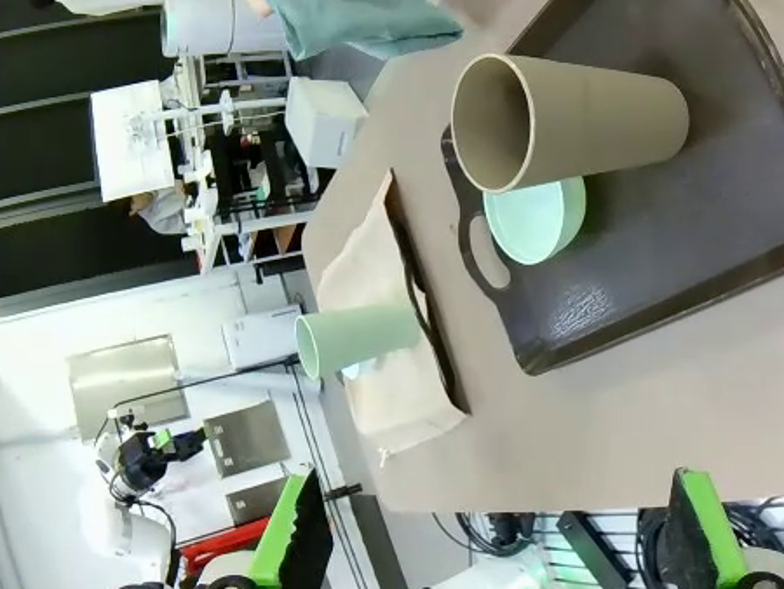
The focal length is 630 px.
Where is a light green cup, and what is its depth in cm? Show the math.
Location: (335, 340)
Edge pixels: (299, 349), (414, 315)
Span in the image = √((414 - 299)² + (349 - 315)²) = 120 px
Physical span ≈ 16.3 cm
Depth = focal length · physical span / span in the image = 630 · 16.3 / 120 = 85.6 cm
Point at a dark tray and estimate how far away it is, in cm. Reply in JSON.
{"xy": [680, 232], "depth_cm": 47.1}
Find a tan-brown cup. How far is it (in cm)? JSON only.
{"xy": [614, 122], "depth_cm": 38.3}
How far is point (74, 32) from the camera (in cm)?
418.0
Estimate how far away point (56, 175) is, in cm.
394.0
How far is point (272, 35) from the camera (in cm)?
300.4
